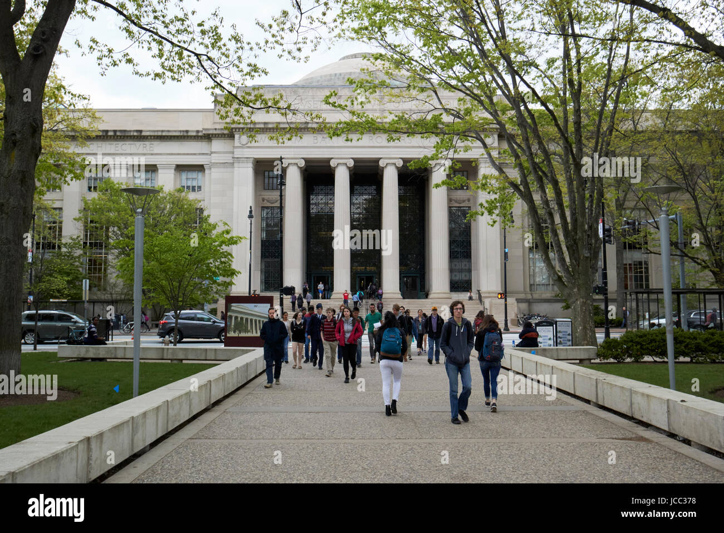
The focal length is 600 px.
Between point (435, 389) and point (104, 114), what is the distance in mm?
52630

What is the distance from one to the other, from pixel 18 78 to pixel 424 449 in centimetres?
957

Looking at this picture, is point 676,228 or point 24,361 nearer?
point 24,361

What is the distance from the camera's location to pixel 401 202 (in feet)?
193

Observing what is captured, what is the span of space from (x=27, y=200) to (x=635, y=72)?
12830 mm

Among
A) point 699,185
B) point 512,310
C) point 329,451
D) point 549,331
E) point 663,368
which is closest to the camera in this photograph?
point 329,451

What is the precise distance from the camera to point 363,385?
13.9 meters

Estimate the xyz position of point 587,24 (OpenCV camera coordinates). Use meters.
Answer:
(5.94, -6.38, 15.70)

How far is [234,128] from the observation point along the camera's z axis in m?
50.3

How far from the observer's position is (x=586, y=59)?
15969 mm

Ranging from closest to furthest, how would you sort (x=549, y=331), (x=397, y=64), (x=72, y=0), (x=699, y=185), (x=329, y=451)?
(x=329, y=451)
(x=72, y=0)
(x=397, y=64)
(x=549, y=331)
(x=699, y=185)

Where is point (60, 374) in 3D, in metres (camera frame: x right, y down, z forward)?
(-6.74, 2.41, 13.30)

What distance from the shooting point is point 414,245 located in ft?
192

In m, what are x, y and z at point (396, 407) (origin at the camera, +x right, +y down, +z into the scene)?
(0.59, 2.43, 10.27)

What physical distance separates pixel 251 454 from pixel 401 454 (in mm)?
1812

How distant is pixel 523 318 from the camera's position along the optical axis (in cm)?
4800

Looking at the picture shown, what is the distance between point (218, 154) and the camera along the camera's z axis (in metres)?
54.6

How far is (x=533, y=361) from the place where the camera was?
15.4 m

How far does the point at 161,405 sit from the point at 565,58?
13.7 meters

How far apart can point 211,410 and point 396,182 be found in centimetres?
4317

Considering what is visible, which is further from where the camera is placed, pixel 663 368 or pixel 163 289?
pixel 163 289
